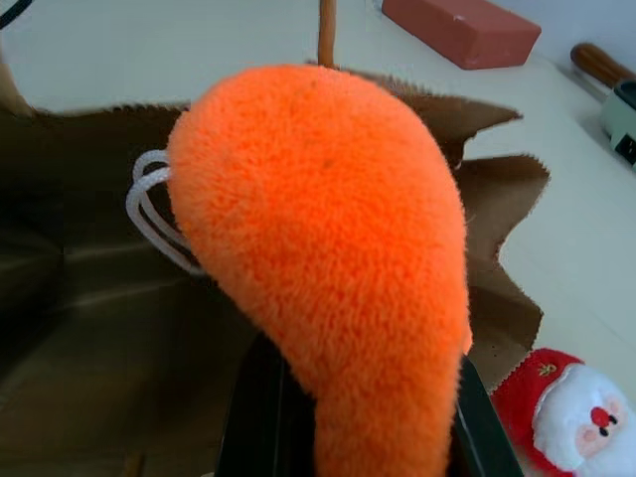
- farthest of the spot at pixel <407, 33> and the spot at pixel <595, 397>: The spot at pixel <407, 33>.
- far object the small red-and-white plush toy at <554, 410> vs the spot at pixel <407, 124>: The small red-and-white plush toy at <554, 410>.
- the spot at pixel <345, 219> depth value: 6 centimeters.
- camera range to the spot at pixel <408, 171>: 7 centimeters.
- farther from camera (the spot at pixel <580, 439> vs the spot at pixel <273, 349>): The spot at pixel <580, 439>.
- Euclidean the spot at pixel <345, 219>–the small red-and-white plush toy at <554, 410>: 18 centimeters.
